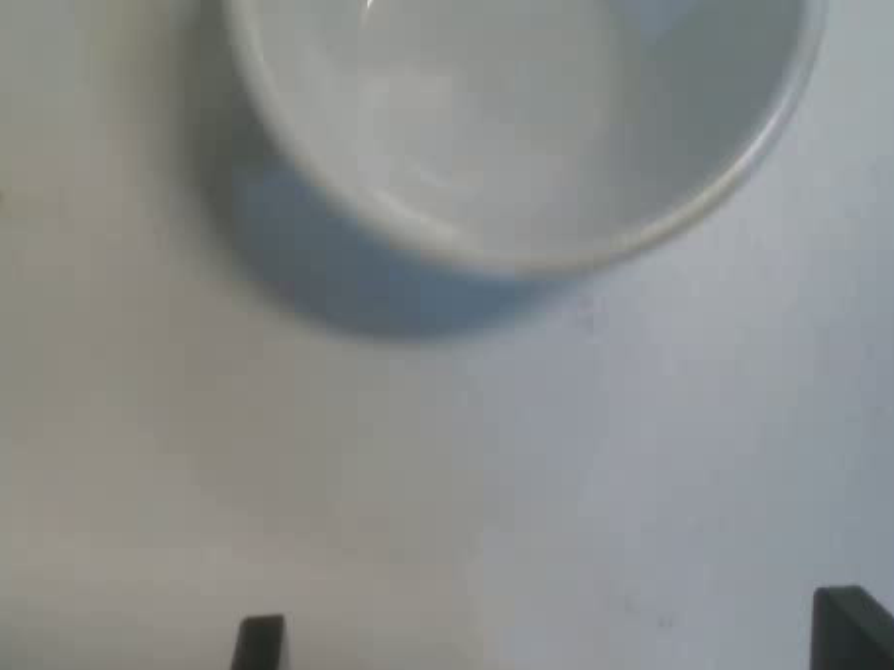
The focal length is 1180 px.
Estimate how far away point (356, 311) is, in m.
0.34
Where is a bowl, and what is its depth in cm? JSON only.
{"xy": [519, 122], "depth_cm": 34.0}
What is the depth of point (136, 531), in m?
0.34
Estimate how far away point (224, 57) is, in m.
0.34
